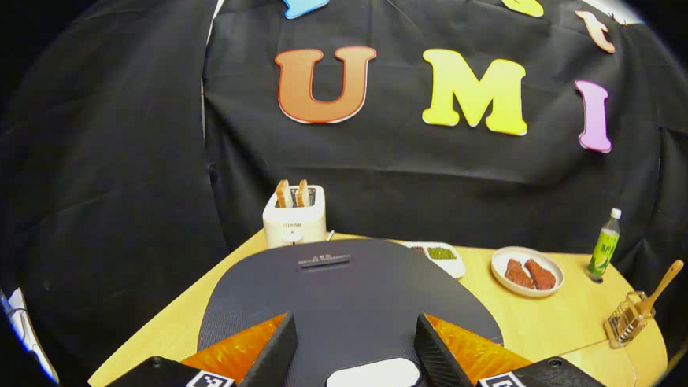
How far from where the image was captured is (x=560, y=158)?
2.001 ft

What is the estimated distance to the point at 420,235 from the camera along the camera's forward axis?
0.81 m

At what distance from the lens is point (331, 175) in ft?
2.58

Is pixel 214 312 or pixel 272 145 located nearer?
pixel 214 312

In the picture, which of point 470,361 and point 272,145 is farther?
point 272,145

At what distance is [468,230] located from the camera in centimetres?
76.8

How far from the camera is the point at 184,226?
0.73m

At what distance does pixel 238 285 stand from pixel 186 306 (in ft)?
1.11

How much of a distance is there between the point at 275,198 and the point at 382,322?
438mm

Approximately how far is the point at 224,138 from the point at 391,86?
0.58 meters

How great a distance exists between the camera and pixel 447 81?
0.67 metres

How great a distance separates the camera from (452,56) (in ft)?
2.11

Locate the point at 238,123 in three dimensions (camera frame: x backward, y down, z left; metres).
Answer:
(-0.762, -0.274, 0.357)

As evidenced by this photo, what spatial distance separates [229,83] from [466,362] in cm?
95.9

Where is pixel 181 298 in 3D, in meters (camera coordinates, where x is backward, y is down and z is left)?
(-0.392, 0.229, 0.343)

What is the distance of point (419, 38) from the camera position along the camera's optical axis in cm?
64.3

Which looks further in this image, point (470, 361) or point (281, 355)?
point (281, 355)

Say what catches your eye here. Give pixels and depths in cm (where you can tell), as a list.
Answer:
- wooden table (556, 326): 27.6 cm
- white toaster (294, 219): 44.9 cm
- pale oval button (373, 379): 9.5 cm
- green bottle (604, 248)
- holder (623, 322)
